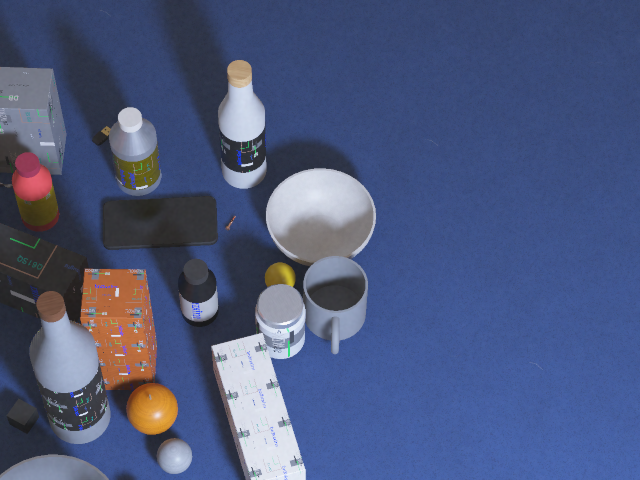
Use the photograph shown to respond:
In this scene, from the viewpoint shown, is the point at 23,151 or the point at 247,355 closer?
the point at 247,355

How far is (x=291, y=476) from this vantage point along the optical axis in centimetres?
205.3

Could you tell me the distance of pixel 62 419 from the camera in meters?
2.075

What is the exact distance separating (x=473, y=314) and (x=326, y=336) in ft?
0.633

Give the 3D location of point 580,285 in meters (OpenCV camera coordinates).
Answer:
(0.338, 0.059, 2.255)

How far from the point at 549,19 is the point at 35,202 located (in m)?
0.779

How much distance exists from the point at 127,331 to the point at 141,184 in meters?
0.317

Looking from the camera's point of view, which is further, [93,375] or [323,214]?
[323,214]

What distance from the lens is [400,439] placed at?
2145mm

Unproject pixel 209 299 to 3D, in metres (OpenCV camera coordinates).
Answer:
(-0.138, 0.074, 2.165)

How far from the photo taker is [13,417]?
2.124 metres

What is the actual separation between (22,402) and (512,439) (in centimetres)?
60.5

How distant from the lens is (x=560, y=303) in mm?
2241

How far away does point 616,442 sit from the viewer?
214.6cm

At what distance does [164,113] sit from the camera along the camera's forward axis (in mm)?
2379

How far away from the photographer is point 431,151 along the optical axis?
235.4 cm

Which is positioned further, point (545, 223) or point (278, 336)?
point (545, 223)
